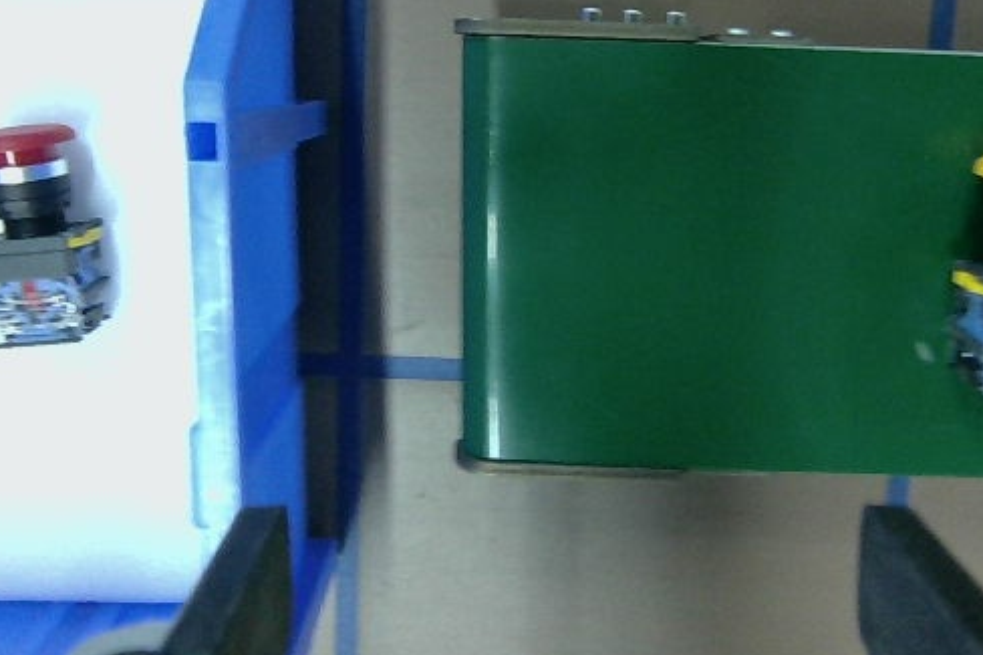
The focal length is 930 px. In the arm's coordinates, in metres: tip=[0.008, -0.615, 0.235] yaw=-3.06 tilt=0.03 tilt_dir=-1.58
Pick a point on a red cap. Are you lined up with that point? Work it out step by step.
Red cap: pixel (19, 144)
Going straight down, the gripper lands at: (549, 314)
Gap right in the picture ≈ -0.183 m
Gap up in the picture ≈ 0.064 m
Picture right, in the arm's axes = (cos(yaw), sin(yaw)) = (cos(-3.06), sin(-3.06)) = (-0.997, -0.082)
Picture up, in the arm's axes = (-sin(yaw), cos(yaw)) = (0.082, -0.997)
Move = gap right × picture right + gap up × picture up = -0.183 × (-0.997, -0.082) + 0.064 × (0.082, -0.997) = (0.188, -0.049) m
Goal = tip + move = (0.008, -0.615) + (0.188, -0.049) = (0.196, -0.664) m
Length of the move = √(0.188² + (-0.049)²) = 0.194 m
Lined up (within 0.02 m)? 0.194 ≥ 0.02, so no
